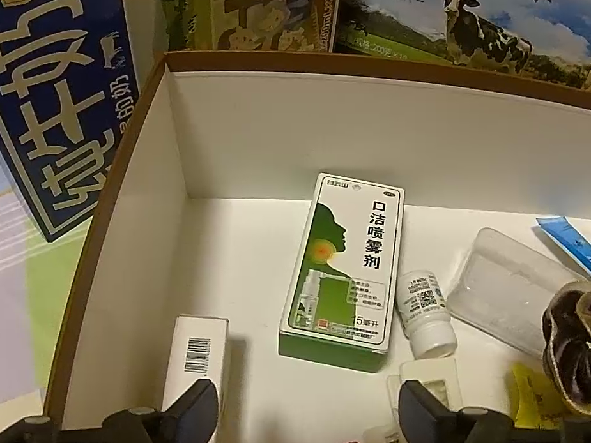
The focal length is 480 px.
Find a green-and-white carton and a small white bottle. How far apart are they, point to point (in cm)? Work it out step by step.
Green-and-white carton: pixel (337, 316), depth: about 24.3 cm
Small white bottle: pixel (418, 293), depth: about 26.1 cm
Difference in the image plane: about 4.8 cm
Depth difference = 26.1 - 24.3 = 1.8 cm
Total distance = sqrt(difference in the image plane^2 + depth difference^2) = sqrt(4.8^2 + 1.8^2) = 5.1 cm
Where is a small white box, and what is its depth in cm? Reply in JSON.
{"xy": [199, 339], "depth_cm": 22.2}
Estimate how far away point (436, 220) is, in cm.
32.3
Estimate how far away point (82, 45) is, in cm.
21.4
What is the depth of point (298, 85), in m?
0.243
